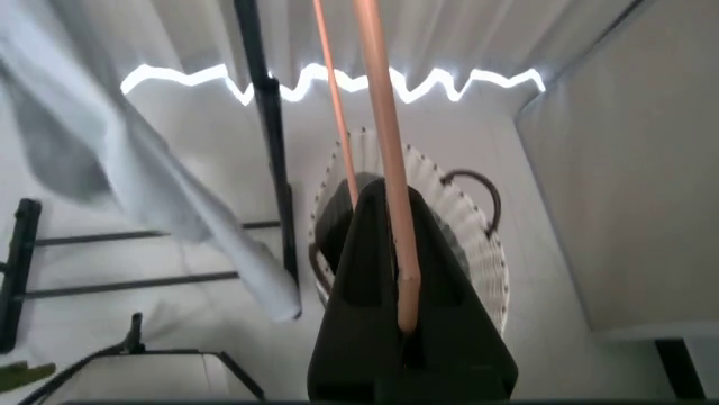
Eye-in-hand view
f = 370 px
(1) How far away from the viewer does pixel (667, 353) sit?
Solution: Estimated at 114.9 centimeters.
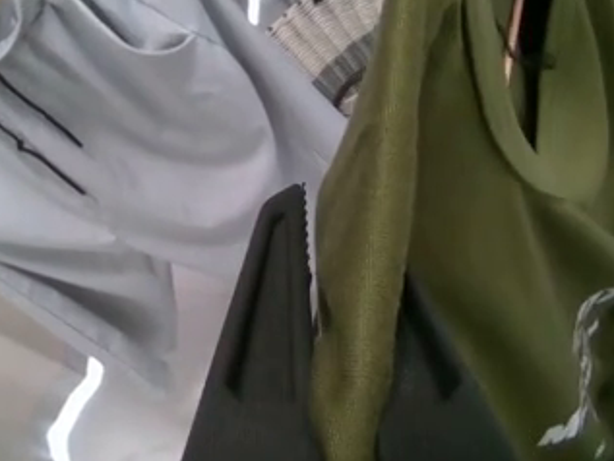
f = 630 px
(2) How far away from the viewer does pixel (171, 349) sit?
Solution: Estimated at 97.2 centimeters.
